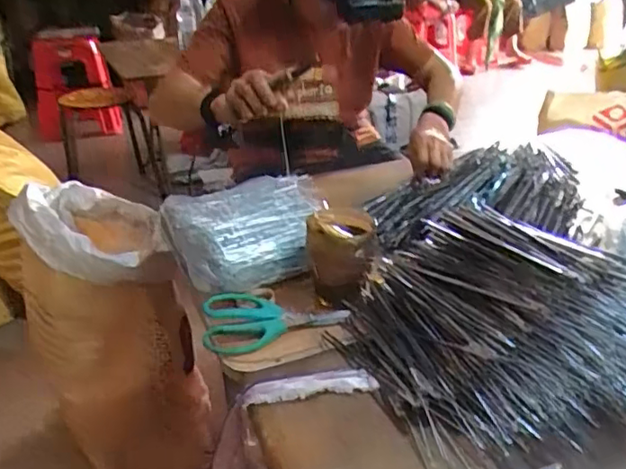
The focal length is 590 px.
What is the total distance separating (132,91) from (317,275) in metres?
1.490

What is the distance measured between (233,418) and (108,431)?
0.662 metres

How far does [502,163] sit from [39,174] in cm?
105.4

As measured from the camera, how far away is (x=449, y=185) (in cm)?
94.0

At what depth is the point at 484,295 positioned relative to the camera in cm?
58.7

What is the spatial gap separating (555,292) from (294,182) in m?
0.433

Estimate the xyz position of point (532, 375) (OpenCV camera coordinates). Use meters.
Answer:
(0.203, 0.130, 0.535)

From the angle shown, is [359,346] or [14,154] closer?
[359,346]

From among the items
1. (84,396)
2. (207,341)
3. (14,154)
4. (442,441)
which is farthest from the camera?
(14,154)

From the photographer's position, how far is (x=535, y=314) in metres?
0.547

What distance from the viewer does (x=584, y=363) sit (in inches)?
20.86

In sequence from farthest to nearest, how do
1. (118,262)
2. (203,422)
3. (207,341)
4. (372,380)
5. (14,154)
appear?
(14,154) > (203,422) > (118,262) > (207,341) > (372,380)

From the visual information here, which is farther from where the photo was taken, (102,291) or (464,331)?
(102,291)

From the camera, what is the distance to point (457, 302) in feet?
1.974

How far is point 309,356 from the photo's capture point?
65.7 centimetres

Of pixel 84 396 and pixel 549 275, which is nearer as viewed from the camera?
pixel 549 275

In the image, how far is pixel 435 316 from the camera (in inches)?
23.94

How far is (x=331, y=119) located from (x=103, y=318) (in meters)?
0.608

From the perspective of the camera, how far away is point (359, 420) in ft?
1.868

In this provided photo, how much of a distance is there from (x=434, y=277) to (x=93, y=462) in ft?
2.908

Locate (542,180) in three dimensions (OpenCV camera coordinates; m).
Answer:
(0.354, -0.084, 0.896)

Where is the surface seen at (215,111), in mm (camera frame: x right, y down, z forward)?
(-155, -195, 936)

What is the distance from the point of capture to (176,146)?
6.952ft
